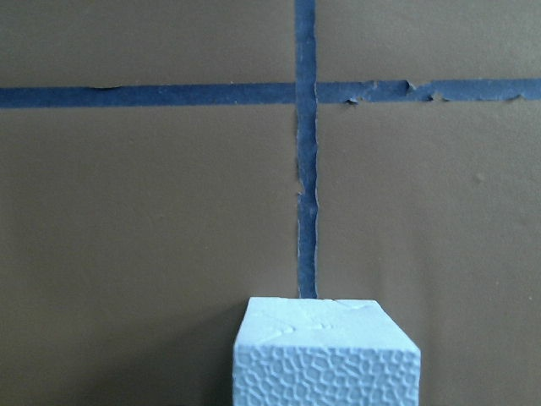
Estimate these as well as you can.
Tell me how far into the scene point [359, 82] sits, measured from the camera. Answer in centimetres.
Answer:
~18.3cm
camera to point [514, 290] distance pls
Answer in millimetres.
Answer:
~182mm
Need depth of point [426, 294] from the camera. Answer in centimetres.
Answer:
~18.3cm
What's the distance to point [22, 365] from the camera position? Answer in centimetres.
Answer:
~18.9cm
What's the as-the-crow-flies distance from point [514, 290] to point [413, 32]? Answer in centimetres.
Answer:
~12.9cm
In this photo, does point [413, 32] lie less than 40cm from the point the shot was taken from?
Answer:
Yes
